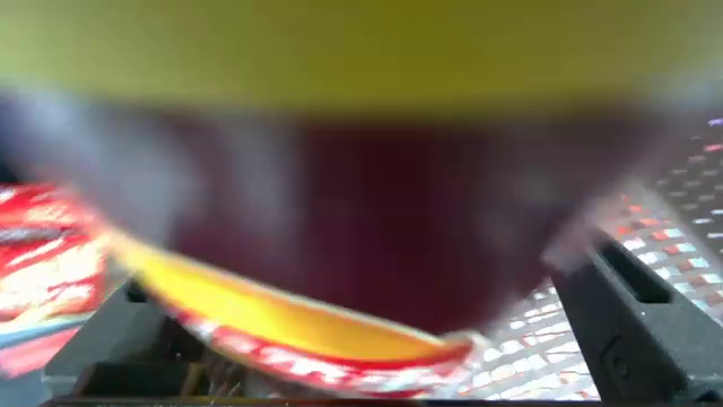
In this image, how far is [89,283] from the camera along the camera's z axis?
1.357 ft

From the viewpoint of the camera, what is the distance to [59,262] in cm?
41.2

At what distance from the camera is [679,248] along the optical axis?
0.794 ft

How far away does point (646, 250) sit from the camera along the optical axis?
0.842 feet

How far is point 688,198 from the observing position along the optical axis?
0.235 metres

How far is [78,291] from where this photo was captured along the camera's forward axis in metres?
0.420

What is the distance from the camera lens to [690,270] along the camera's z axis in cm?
23.7

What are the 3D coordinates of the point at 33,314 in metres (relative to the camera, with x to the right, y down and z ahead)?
(-0.391, 0.132, 0.443)

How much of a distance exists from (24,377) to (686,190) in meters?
0.748

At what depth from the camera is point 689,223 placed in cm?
23.7

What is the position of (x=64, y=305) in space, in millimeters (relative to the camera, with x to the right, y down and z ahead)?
(-351, 120, 440)
